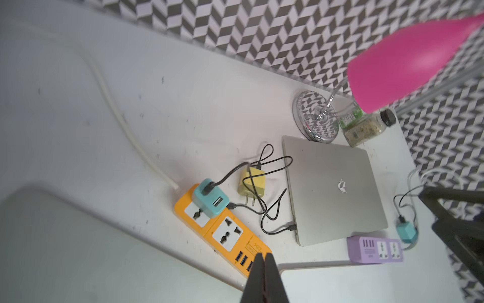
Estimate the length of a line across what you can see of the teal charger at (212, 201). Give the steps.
Real span ≈ 4.4 cm
Edges: (197, 186), (222, 211)
Span in the image = √((222 − 197)² + (211 − 186)²) = 35 px
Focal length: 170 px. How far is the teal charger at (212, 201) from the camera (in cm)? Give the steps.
Distance from the camera = focal length × real span / span in the image = 170 × 4.4 / 35 = 21.4 cm
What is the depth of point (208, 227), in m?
0.23
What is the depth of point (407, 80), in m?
0.22
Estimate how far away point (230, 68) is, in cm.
40.7
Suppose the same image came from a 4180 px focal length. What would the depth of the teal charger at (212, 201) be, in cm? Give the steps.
Distance from the camera = focal length × real span / span in the image = 4180 × 4.4 / 35 = 525.5 cm
